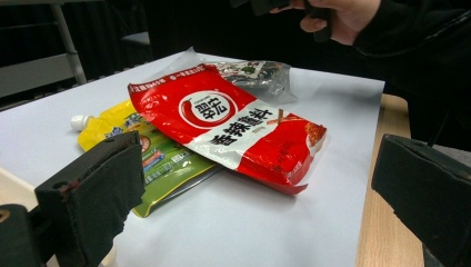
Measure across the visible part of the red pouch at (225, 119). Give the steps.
True size ≈ 21.7 cm
Opposite edges: (151, 78), (309, 167)
Apparent size = √((309 - 151)² + (167 - 78)²) = 181 px
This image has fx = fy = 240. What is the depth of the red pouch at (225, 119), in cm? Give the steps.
Depth = focal length × true size / apparent size = 240 × 21.7 / 181 = 28.8 cm
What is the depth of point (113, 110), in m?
0.338
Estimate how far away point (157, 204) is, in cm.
21.4
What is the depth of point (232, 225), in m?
0.196
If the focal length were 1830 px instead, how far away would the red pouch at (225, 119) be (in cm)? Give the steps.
Depth = focal length × true size / apparent size = 1830 × 21.7 / 181 = 219.4 cm
